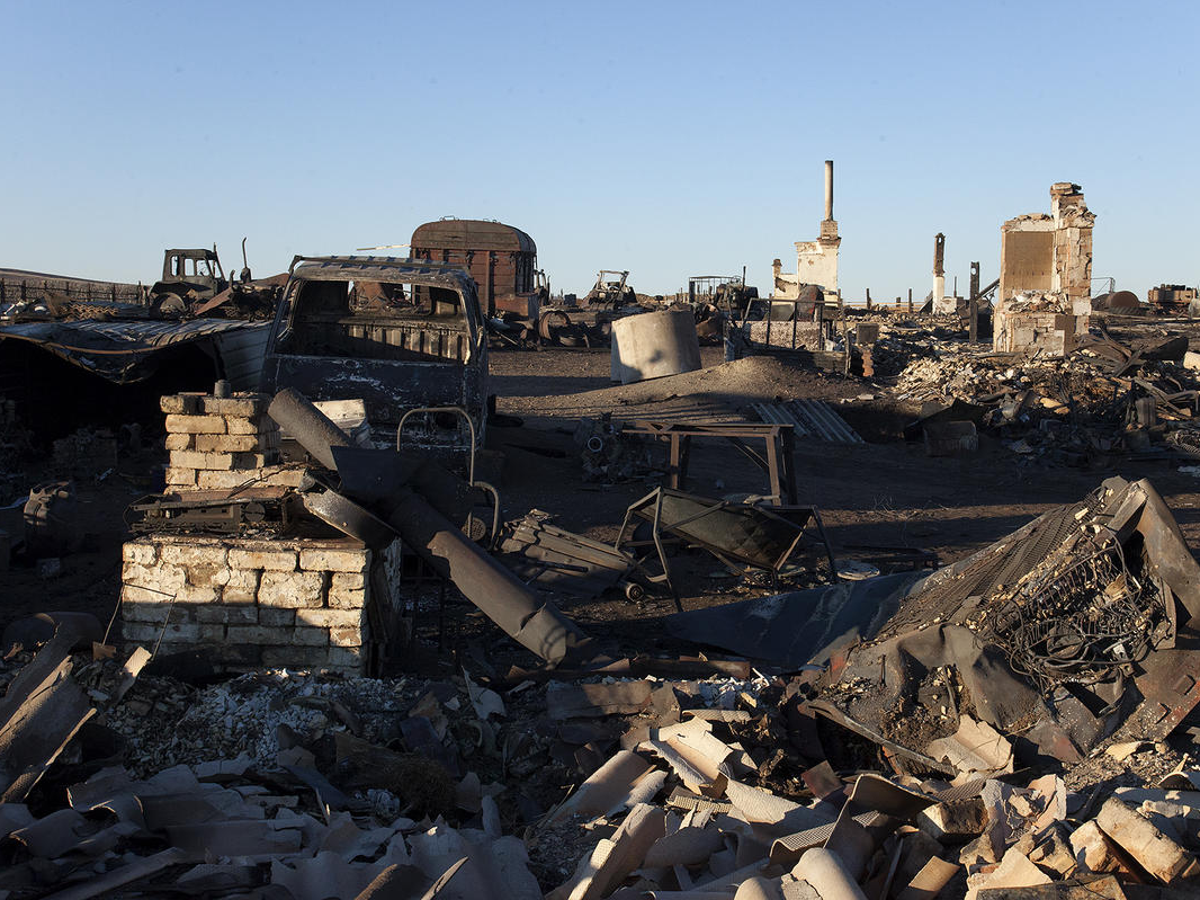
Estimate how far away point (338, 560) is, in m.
4.01
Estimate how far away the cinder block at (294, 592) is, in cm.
403.9
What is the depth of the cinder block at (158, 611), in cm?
411.3
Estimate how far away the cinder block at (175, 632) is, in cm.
410.5
